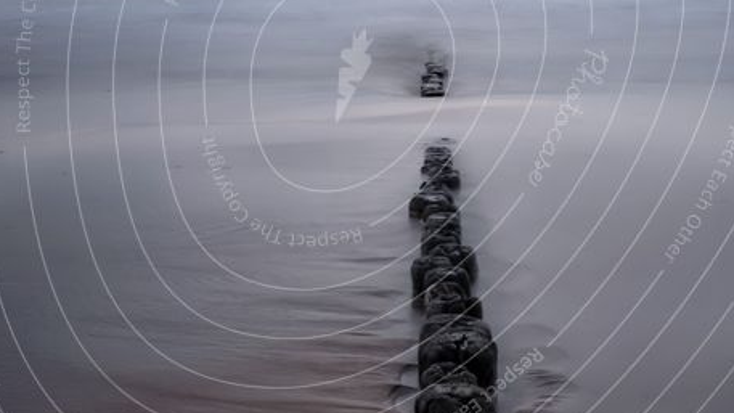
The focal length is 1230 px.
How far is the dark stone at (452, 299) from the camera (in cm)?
457.8
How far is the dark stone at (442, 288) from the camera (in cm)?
494.5
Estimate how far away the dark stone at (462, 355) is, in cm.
415.2
